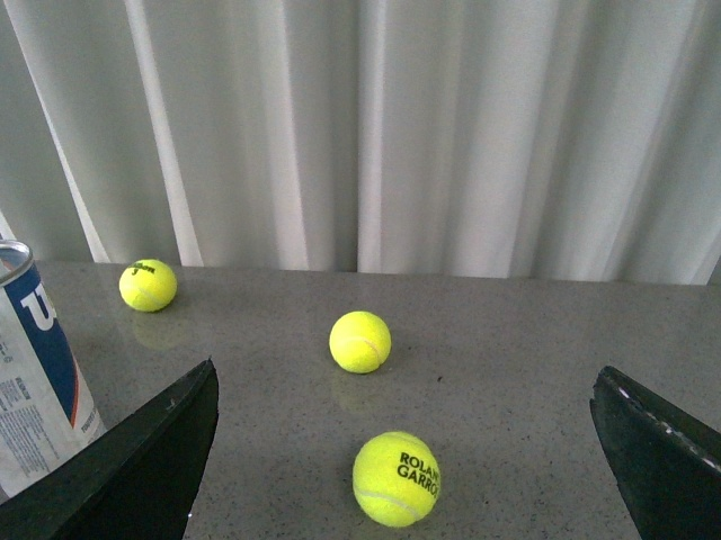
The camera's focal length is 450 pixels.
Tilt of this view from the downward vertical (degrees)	62
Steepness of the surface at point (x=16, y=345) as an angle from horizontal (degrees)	88
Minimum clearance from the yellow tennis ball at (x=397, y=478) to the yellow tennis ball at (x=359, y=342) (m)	0.129
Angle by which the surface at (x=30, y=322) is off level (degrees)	89
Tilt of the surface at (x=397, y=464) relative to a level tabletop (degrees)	16
